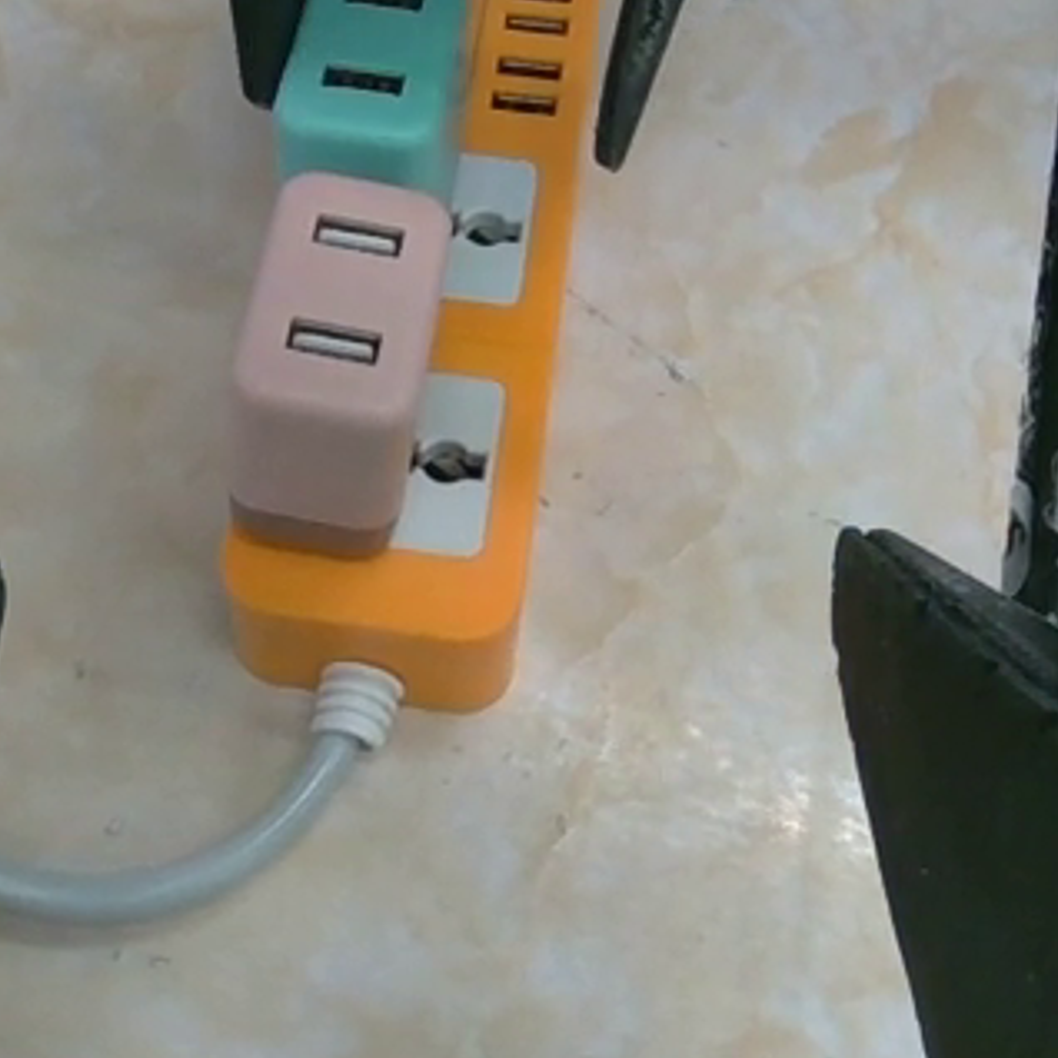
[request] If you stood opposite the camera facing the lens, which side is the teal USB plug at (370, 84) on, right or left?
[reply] right
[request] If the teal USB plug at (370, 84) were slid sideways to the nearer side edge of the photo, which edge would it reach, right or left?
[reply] left
